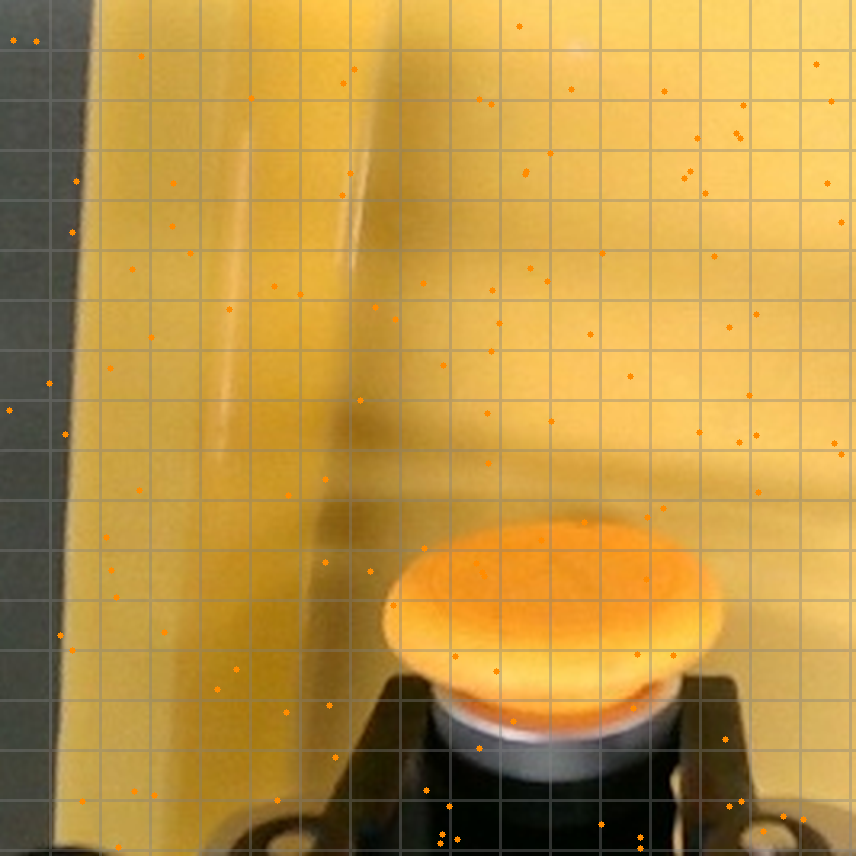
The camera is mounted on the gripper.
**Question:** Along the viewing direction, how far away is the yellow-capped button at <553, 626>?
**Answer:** around 0.143 m

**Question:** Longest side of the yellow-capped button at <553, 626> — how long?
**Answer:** around 0.040 m

